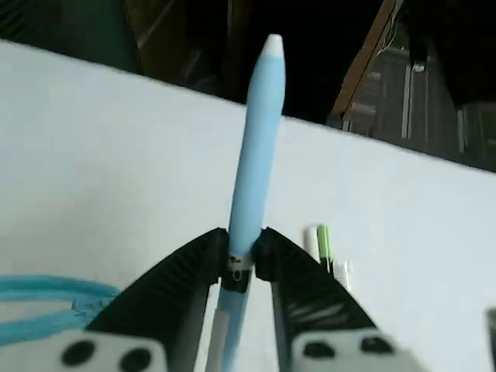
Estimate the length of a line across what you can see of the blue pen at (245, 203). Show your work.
Real size: about 1.2 cm
Edge pixels: (232, 201), (263, 206)
Apparent size = sqrt((263 - 232)^2 + (206 - 201)^2) = 31 px
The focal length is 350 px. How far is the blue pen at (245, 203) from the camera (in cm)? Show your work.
Distance = focal length * real size / apparent size = 350 * 1.2 / 31 = 13.5 cm
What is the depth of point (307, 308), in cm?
9.3
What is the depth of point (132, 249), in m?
0.373
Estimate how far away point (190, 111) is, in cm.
47.0
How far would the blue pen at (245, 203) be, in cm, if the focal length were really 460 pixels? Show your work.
Distance = focal length * real size / apparent size = 460 * 1.2 / 31 = 17.8 cm
